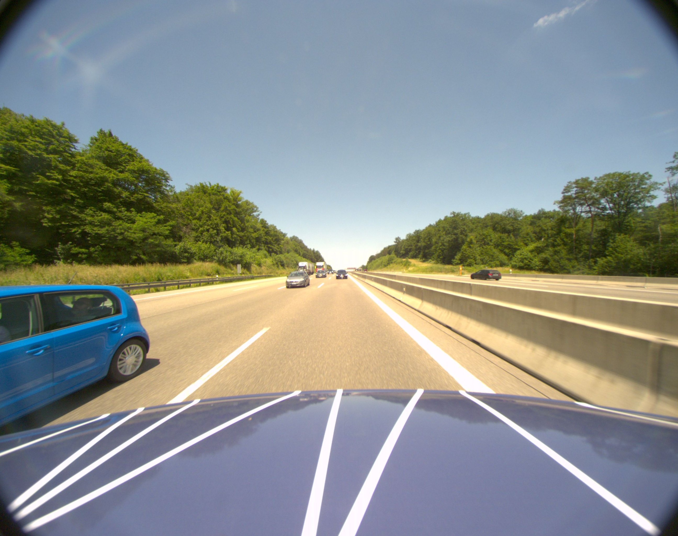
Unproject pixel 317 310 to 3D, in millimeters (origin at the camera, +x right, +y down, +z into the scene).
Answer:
(-918, 1598, 9487)

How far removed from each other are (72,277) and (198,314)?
1972 cm

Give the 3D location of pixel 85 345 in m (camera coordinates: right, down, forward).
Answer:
(-3.09, 0.90, 2.88)

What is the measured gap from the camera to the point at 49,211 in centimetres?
2473

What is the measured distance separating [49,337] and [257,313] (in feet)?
22.3

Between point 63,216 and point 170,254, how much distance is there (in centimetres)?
1169

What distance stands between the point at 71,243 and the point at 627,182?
289 ft

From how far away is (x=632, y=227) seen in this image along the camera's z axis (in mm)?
51923

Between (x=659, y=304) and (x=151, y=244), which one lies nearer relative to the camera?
(x=659, y=304)

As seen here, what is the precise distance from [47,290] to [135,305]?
2154 cm

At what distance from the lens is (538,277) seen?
29441mm

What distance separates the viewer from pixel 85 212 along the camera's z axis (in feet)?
88.5

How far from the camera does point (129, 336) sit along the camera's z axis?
11.6 ft

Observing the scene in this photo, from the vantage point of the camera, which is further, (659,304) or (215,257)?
(215,257)

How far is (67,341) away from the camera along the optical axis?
2843 millimetres

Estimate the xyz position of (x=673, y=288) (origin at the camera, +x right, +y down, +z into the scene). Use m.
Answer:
(24.16, 1.26, 17.25)

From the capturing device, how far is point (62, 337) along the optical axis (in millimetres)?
2745

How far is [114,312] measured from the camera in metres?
3.56

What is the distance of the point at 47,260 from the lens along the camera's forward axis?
85.4ft

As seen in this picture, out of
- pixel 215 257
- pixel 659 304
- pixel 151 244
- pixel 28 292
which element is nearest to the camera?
pixel 659 304

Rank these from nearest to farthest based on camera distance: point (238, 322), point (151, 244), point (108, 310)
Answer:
point (108, 310) → point (238, 322) → point (151, 244)

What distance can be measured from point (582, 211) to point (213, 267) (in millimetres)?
75332

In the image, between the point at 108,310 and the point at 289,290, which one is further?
the point at 289,290
